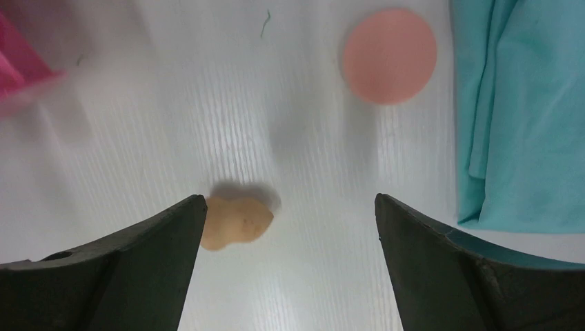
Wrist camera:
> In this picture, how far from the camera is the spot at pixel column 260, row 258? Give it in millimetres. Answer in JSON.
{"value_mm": 247}
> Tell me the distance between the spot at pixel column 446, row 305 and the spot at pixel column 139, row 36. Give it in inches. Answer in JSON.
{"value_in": 8.9}
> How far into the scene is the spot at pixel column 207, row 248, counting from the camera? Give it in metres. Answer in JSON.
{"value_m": 0.214}
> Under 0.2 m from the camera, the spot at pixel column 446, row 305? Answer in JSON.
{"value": true}
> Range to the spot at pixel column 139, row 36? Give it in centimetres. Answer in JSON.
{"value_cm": 20.0}
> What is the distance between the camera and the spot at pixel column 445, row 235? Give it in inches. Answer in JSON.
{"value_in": 3.6}
